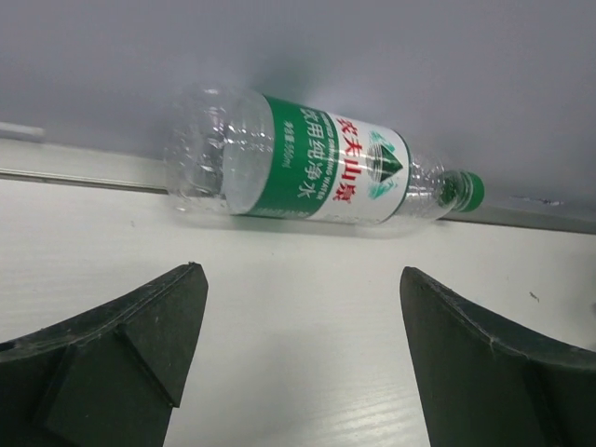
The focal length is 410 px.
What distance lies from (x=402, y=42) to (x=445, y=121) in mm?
85

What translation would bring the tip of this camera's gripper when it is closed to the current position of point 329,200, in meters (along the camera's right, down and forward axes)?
(0.016, -0.030, 0.065)

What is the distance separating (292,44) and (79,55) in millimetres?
94

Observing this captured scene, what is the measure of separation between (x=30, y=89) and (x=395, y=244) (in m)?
0.228

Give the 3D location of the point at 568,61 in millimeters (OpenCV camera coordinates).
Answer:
(170, -102, 246)

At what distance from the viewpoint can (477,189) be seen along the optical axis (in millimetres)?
288

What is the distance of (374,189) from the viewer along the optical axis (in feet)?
0.737

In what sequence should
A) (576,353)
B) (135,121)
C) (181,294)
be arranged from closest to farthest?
(576,353), (181,294), (135,121)

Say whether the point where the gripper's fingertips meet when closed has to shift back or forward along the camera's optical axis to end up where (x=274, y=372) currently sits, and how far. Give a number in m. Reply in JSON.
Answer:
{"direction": "forward", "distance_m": 0.046}

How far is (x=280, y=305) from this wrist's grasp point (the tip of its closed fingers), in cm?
7.3

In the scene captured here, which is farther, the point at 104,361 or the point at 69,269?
the point at 69,269

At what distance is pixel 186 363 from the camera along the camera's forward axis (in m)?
0.130

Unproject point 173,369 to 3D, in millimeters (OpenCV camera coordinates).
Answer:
(-36, 42, 118)

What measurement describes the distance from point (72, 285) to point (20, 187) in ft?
0.172

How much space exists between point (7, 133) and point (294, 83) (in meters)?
0.141

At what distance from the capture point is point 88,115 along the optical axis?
0.664ft

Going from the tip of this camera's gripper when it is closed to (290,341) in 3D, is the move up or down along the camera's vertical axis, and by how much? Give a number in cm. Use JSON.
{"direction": "down", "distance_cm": 4.2}

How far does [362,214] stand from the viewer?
0.235 metres

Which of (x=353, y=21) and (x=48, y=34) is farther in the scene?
(x=353, y=21)

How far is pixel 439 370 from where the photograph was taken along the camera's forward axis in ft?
0.323

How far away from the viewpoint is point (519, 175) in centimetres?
36.9

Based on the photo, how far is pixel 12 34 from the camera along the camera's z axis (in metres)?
0.163

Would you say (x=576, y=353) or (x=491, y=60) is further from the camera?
(x=491, y=60)

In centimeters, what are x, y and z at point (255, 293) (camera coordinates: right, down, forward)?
(-2.2, 3.7, 21.3)

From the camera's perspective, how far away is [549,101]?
27.9 centimetres

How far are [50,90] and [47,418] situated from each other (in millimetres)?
168

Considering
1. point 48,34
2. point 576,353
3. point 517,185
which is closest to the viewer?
point 576,353
